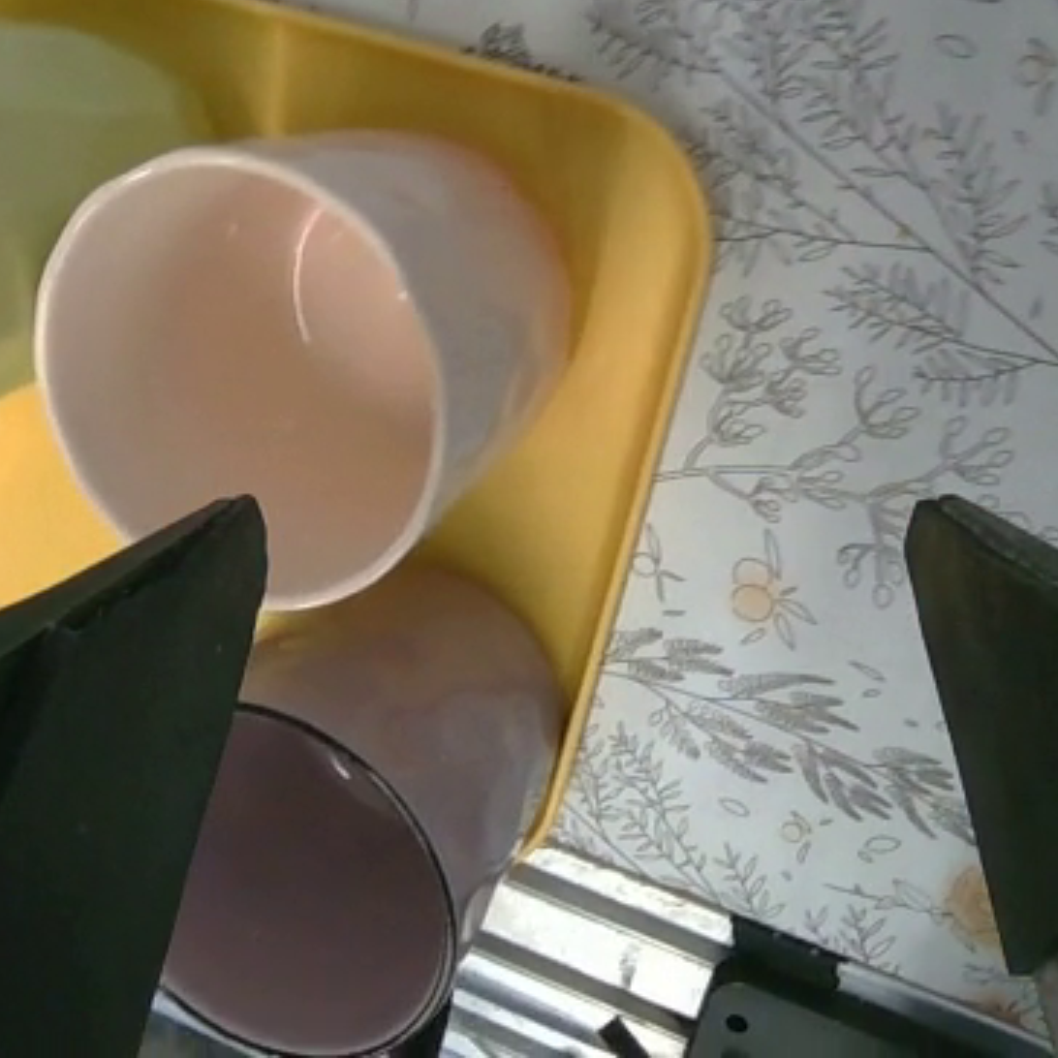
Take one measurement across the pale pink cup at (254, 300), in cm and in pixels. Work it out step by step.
True size ≈ 8.3 cm
Opposite edges: (125, 177), (457, 494)
Size in the image = √((457 − 125)² + (494 − 177)²) = 459 px
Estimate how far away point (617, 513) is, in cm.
29.1
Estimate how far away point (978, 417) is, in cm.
26.3
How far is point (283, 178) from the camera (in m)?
0.20
